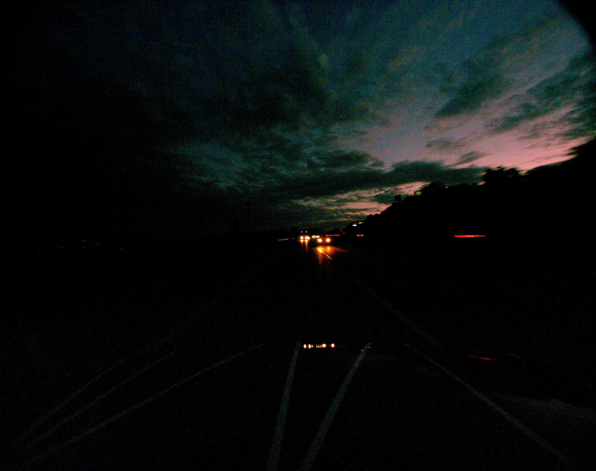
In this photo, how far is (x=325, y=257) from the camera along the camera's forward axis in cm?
1514

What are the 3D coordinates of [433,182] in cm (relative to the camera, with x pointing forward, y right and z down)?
(6197, 3984, -1629)

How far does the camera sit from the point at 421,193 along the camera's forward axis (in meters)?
61.3

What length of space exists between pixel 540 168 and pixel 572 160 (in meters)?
16.6

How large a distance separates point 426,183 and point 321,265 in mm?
64682

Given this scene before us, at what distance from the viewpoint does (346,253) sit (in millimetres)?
17719

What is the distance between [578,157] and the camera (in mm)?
26228

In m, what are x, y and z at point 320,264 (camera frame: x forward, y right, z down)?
(11.90, 1.22, 1.49)

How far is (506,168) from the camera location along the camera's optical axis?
40.4 meters

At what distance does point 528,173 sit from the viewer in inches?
1643

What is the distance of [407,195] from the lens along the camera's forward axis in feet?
255

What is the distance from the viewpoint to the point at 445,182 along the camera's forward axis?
59332 mm

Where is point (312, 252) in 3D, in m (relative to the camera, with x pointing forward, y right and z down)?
(19.69, 1.24, 1.39)

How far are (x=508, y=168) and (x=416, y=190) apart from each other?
85.4 ft

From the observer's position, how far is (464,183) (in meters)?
53.3
